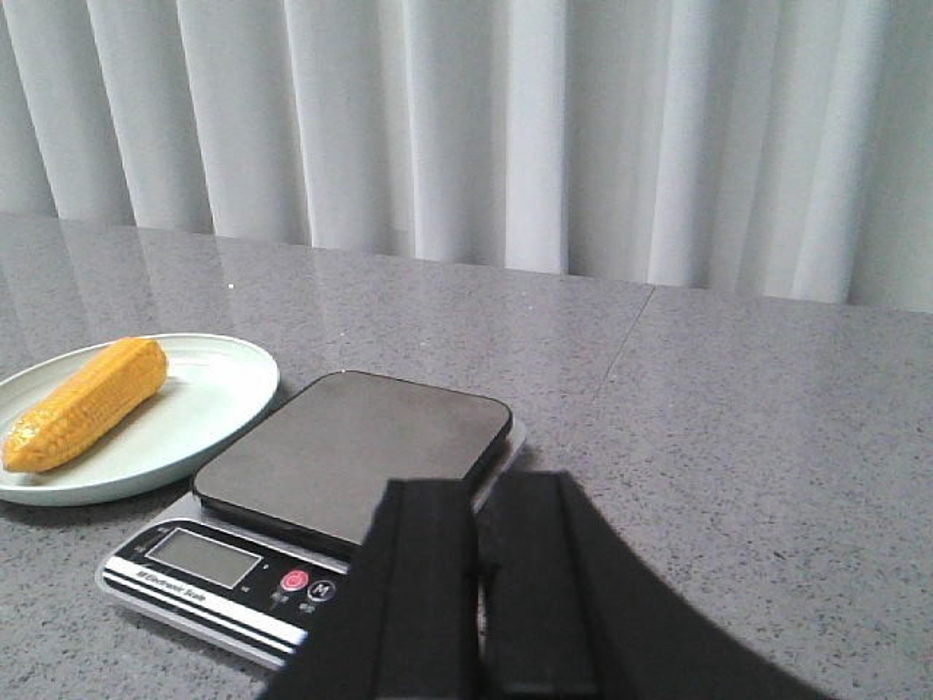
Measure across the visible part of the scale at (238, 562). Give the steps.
Real size ~ 19.9 cm
Edges: (169, 624), (460, 393)
Size in pixels = sqrt((460 - 169)**2 + (624 - 393)**2) = 372 px
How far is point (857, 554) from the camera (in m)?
0.362
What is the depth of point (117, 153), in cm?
98.0
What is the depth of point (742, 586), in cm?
34.5
